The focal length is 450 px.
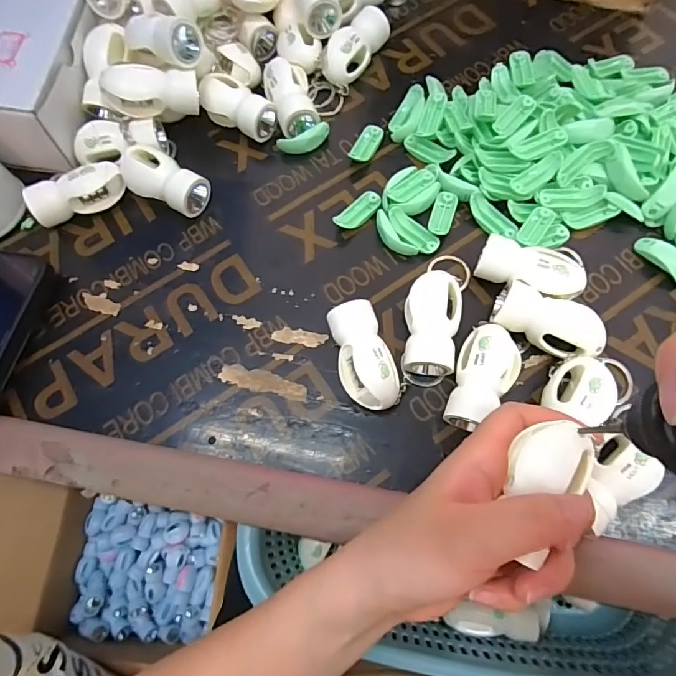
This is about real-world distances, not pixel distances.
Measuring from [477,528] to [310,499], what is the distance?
0.103m

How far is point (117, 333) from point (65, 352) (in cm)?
3.7

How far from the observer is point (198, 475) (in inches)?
10.55

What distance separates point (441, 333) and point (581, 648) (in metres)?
0.265

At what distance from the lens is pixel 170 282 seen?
1.049ft

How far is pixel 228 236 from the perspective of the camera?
0.333m

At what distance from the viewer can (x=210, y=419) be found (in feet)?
0.939

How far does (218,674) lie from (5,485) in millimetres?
761

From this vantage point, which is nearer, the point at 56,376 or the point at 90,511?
the point at 56,376

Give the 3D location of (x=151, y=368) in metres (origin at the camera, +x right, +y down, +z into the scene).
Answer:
(-0.124, 0.020, 0.298)

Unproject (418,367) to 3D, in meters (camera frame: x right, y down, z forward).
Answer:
(0.050, 0.018, 0.280)

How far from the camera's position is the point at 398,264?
1.042 feet

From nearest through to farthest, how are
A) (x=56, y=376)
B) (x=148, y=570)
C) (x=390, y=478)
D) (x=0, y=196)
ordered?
1. (x=390, y=478)
2. (x=56, y=376)
3. (x=0, y=196)
4. (x=148, y=570)

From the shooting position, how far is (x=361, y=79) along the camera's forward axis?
37.4 cm

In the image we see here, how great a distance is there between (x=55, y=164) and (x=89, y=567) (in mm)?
775

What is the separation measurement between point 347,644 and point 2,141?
15.52 inches

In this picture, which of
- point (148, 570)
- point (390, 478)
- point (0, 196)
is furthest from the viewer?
point (148, 570)

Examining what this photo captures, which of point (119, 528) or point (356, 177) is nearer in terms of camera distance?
point (356, 177)

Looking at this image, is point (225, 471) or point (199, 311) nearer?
point (225, 471)

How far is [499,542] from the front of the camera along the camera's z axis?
0.186 metres

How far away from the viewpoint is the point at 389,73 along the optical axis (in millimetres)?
376

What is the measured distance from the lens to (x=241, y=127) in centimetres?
34.3

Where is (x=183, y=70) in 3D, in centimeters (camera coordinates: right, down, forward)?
(-11.1, -19.2, 32.1)
